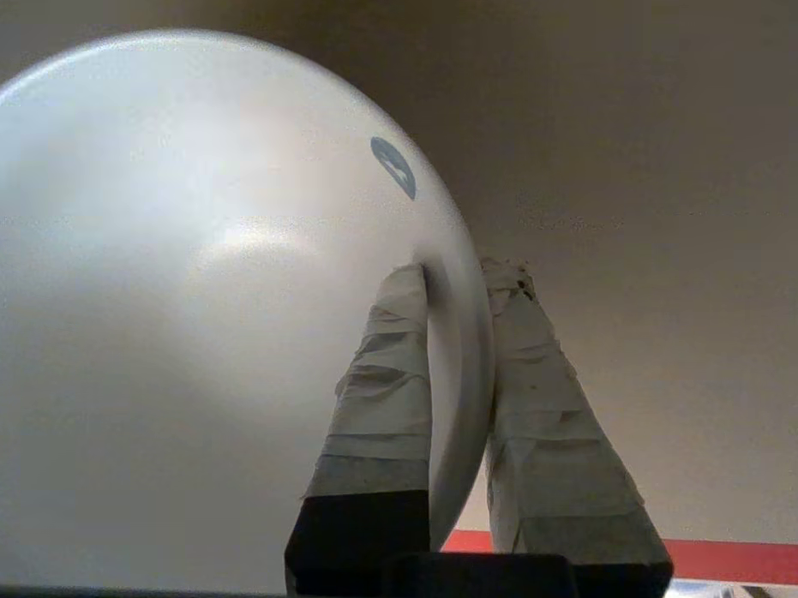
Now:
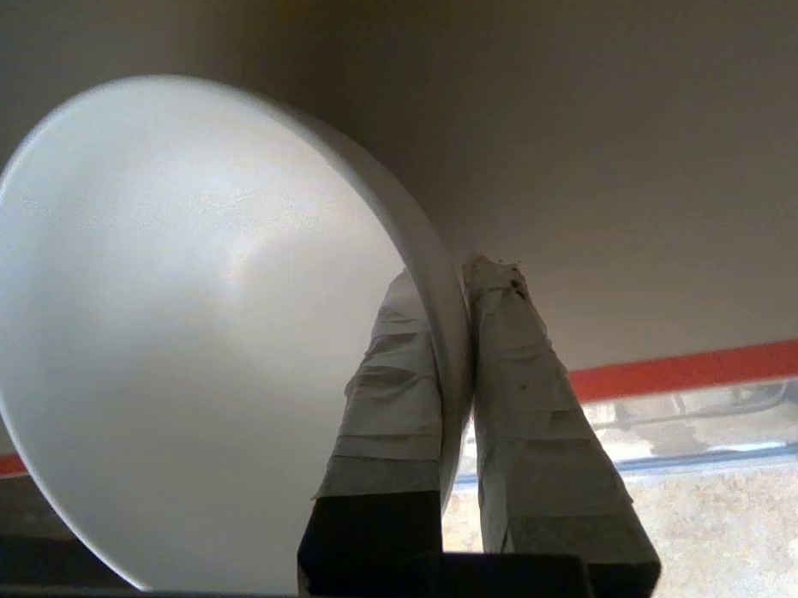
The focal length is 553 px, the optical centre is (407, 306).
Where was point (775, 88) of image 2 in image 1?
[778, 273]
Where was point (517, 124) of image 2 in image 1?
[499, 241]
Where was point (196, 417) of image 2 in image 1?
[31, 537]
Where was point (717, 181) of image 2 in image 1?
[705, 358]
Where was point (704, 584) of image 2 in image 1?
out of view
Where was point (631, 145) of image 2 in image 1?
[620, 296]
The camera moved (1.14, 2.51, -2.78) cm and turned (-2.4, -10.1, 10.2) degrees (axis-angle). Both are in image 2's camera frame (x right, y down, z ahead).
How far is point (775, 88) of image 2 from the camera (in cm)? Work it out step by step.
Match in image 1: (778, 273)
Lens distortion: small
Without the rotation = (778, 273) rotated by (2.4, 10.1, -10.2) degrees = (926, 158)
Disparity in x = 926 - 775 = 151 px
Pixels from centre = 926 - 407 = 519 px
Depth = (focal length · move right - pixels from centre · move ahead) / disparity = (553 · 1.14 - 519 · (-2.78)) / 151 = (630.42 - (-1442.82)) / 151 = 2073.24 / 151 = 13.7 cm
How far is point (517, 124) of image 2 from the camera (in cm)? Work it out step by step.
Match in image 1: (499, 241)
Lens distortion: small
Without the rotation = (499, 241) rotated by (2.4, 10.1, -10.2) degrees = (588, 189)
Disparity in x = 588 - 517 = 71 px
Pixels from centre = 588 - 407 = 181 px
Depth = (focal length · move right - pixels from centre · move ahead) / disparity = (553 · 1.14 - 181 · (-2.78)) / 71 = (630.42 - (-503.18)) / 71 = 1133.6 / 71 = 16.0 cm
